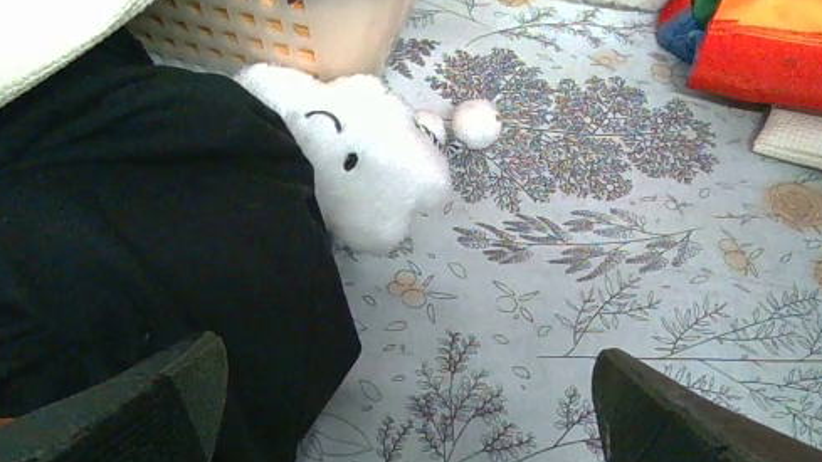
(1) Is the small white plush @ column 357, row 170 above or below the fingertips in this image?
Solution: Above
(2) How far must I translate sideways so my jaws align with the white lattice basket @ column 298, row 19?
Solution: 4.4 centimetres to the left
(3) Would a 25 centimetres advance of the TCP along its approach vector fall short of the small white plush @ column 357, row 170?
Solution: No
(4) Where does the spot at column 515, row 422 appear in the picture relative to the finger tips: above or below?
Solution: Below
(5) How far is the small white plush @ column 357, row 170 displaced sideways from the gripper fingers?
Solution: 2.1 centimetres to the left
